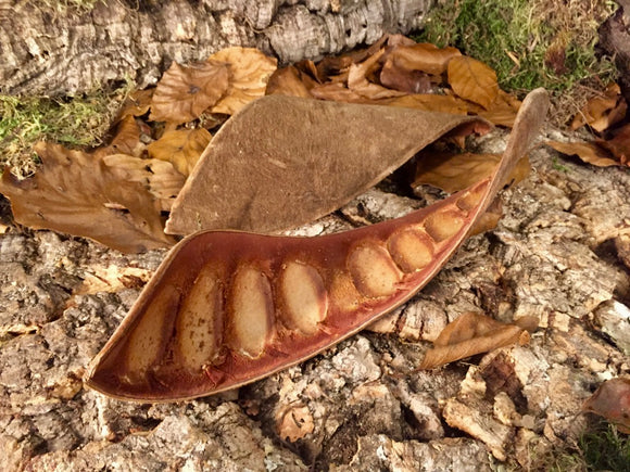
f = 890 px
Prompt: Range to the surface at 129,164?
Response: 0.524 m

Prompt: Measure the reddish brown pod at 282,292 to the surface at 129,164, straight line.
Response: 0.131 m

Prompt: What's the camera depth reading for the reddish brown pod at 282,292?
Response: 0.466 m

